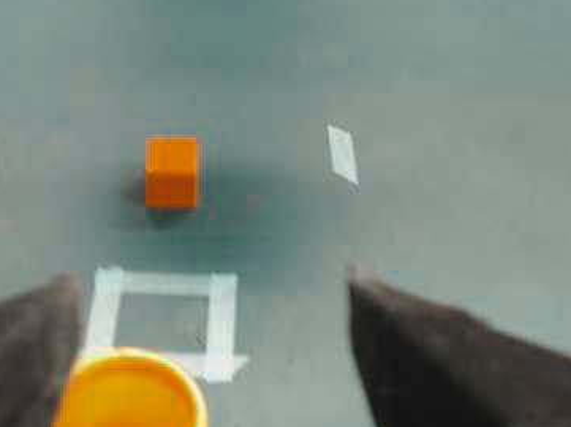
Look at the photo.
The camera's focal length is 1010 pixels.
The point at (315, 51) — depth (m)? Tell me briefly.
That's 0.595 m.

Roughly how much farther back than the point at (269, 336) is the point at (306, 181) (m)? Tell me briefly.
About 0.075 m.

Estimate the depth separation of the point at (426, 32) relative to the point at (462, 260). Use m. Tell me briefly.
By about 0.138 m.

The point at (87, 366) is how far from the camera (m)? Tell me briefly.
0.345 m or so.

